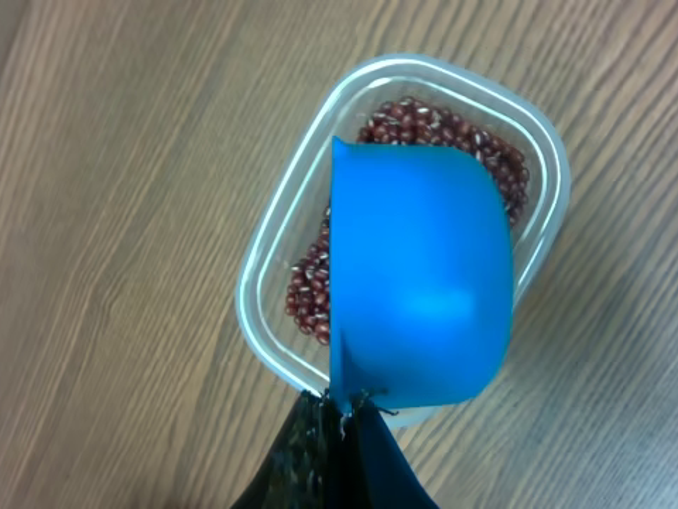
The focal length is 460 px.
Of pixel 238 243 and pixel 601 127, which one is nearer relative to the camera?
pixel 601 127

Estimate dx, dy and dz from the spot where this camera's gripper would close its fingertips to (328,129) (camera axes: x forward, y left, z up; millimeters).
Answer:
(120, 7, 93)

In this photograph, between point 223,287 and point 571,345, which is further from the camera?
point 223,287

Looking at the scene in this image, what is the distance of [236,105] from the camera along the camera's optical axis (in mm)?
301

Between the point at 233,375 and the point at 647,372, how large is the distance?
246 mm

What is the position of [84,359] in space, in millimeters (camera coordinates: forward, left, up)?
(343, 189, -78)

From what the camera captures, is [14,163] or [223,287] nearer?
[223,287]

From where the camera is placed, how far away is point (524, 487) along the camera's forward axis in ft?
0.85

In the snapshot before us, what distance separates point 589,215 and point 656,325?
6.8 centimetres

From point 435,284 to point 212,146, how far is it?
0.24 m

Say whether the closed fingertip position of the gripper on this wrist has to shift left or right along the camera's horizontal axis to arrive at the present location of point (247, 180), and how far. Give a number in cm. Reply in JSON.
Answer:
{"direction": "left", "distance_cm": 6.1}

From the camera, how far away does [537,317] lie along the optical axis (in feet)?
0.84

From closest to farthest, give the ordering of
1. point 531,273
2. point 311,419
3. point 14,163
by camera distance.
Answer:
1. point 311,419
2. point 531,273
3. point 14,163

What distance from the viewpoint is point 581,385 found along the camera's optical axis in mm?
250

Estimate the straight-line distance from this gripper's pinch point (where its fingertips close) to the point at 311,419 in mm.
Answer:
19

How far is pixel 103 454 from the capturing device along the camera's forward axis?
0.34 meters

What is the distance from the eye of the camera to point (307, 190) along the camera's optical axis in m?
0.22

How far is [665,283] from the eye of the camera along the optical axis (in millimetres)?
237

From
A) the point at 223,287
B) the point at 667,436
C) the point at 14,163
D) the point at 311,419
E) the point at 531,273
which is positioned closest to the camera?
the point at 311,419

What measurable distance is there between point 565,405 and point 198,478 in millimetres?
244

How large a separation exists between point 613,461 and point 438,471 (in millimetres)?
96

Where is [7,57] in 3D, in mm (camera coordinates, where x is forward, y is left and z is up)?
(352, 254, 151)

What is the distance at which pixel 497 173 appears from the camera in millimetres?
218

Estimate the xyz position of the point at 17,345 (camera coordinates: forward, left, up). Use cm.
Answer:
(35.9, 25.0, -7.1)

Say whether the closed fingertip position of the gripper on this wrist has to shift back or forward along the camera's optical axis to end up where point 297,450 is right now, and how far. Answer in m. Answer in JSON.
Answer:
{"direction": "back", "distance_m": 0.027}

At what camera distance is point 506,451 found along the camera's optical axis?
26.3cm

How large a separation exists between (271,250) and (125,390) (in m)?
0.19
